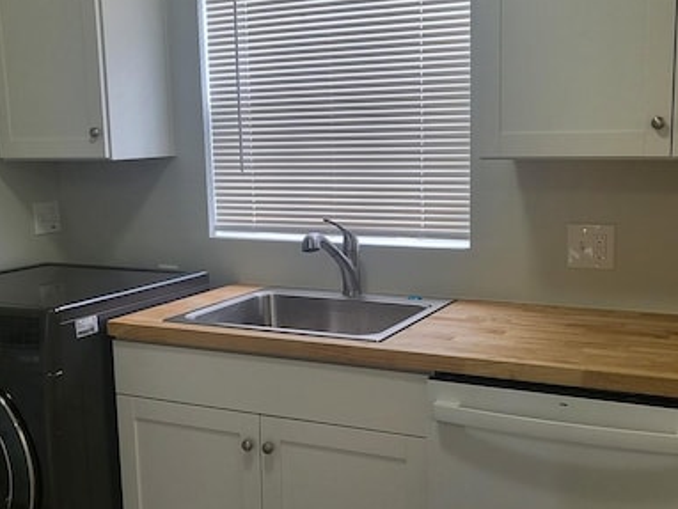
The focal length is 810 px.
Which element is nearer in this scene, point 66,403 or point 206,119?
point 66,403

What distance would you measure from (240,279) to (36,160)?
2.63ft

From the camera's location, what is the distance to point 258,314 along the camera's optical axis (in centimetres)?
251

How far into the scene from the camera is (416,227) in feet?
8.06

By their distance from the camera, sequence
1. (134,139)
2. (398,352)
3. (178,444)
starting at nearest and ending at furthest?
1. (398,352)
2. (178,444)
3. (134,139)

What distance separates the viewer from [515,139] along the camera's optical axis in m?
1.93

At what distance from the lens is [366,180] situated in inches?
99.0

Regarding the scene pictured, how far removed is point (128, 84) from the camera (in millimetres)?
2527

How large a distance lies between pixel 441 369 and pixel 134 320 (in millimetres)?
886

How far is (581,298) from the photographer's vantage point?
221 cm

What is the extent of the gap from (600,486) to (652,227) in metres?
0.79

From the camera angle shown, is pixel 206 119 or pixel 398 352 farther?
pixel 206 119

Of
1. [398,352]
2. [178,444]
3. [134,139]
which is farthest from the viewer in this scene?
[134,139]

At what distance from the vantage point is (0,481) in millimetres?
2148

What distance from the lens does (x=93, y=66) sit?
2.44m

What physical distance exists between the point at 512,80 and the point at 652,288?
0.69 m

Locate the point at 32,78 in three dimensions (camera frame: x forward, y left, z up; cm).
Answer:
(256, 95, 54)

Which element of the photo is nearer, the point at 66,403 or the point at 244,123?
the point at 66,403

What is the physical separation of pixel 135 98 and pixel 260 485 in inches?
49.8

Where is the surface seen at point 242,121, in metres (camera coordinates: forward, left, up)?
(2.67, 0.32, 0.44)

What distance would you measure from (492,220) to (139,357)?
1047 mm

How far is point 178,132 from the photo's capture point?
2738 millimetres

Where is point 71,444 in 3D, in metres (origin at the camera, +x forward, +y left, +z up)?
(2.12, 0.69, -0.49)
